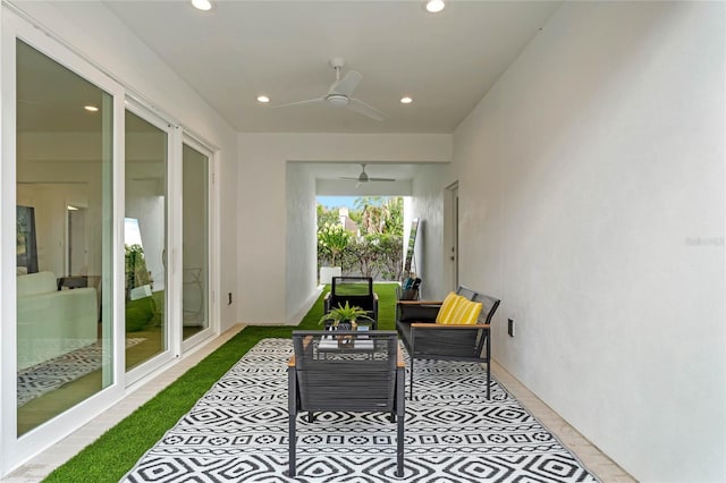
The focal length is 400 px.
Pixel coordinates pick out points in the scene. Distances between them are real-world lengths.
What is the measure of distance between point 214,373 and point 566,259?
3137 millimetres

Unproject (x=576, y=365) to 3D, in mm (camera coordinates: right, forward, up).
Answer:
(1379, 2592, -801)

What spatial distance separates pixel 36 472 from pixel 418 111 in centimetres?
475

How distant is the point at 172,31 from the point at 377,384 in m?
3.08

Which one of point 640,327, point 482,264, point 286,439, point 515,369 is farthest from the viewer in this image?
point 482,264

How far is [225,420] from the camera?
2.73 meters

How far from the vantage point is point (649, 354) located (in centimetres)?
194

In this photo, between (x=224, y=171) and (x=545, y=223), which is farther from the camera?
(x=224, y=171)

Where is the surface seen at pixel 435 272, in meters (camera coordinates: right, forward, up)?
(1.36, 7.61, -0.59)

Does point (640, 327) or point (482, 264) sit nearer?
point (640, 327)

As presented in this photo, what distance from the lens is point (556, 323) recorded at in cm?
287

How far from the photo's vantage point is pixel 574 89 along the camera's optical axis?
2.65m

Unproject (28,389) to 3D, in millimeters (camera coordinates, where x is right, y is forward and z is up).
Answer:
(-1911, 2299, -847)

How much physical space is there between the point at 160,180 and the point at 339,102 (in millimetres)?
1881

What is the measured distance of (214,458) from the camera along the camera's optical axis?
87.7 inches

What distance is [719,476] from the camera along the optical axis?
157 cm

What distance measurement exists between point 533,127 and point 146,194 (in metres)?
3.38

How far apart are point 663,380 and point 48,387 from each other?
3.36 metres

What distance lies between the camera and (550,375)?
2951mm

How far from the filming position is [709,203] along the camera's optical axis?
1605 millimetres

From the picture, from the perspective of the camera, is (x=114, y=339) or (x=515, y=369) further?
(x=515, y=369)

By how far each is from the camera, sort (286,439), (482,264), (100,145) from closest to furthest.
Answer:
(286,439) → (100,145) → (482,264)

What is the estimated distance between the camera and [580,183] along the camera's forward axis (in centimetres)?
257
